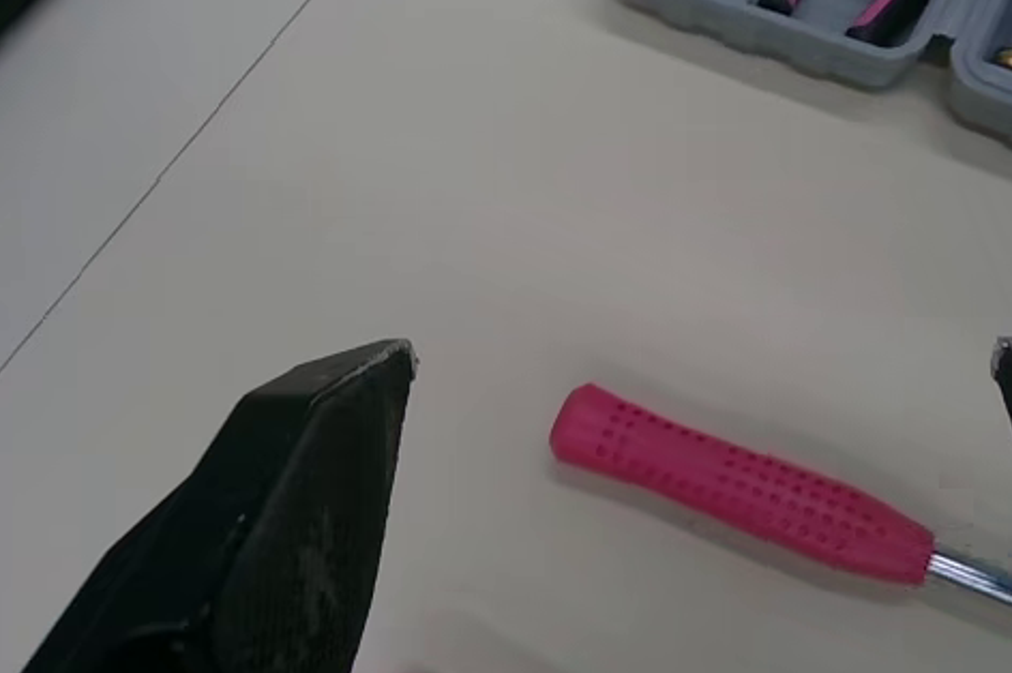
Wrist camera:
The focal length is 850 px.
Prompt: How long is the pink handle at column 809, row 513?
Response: 99 millimeters

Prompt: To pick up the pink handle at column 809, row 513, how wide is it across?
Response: 19 millimeters

